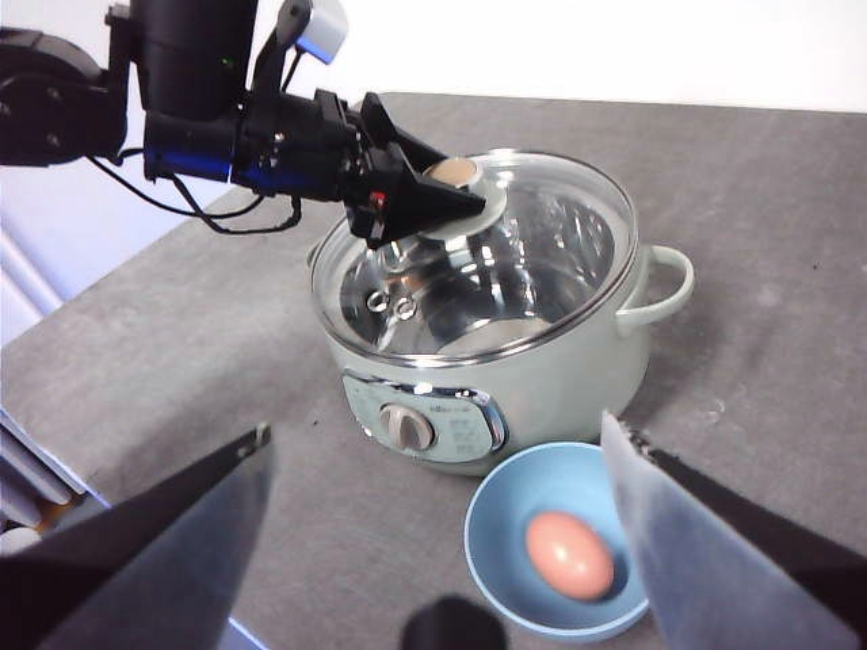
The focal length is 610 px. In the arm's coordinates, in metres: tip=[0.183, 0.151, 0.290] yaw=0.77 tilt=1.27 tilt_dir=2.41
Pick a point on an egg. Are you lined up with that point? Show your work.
Egg: at (569, 555)
Spot straight below the gripper: below the image
Offset right in the image ≈ 0.029 m
Offset up in the image ≈ 0.106 m
Image right, in the arm's axes = (cos(yaw), sin(yaw)) = (cos(0.77), sin(0.77)) = (0.718, 0.696)
Image up, in the arm's axes = (-sin(yaw), cos(yaw)) = (-0.696, 0.718)
Move = offset right · image right + offset up · image up = 0.029 · (0.718, 0.696) + 0.106 · (-0.696, 0.718) = (-0.053, 0.096) m
Goal = tip + move = (0.183, 0.151) + (-0.053, 0.096) = (0.130, 0.247) m
Distance to move = √((-0.053)² + 0.096²) = 0.110 m
Lined up (within 0.02 m)? 0.110 ≥ 0.02, so no
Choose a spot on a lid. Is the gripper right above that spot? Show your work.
Lid: at (542, 259)
Spot straight below the gripper: below the image
Offset right in the image ≈ 0.046 m
Offset up in the image ≈ 0.349 m
Image right, in the arm's axes = (cos(yaw), sin(yaw)) = (cos(0.77), sin(0.77)) = (0.718, 0.696)
Image up, in the arm's axes = (-sin(yaw), cos(yaw)) = (-0.696, 0.718)
Move = offset right · image right + offset up · image up = 0.046 · (0.718, 0.696) + 0.349 · (-0.696, 0.718) = (-0.210, 0.283) m
Goal = tip + move = (0.183, 0.151) + (-0.210, 0.283) = (-0.027, 0.434) m
Distance to move = √((-0.210)² + 0.283²) = 0.352 m
Lined up (within 0.02 m)? 0.352 ≥ 0.02, so no
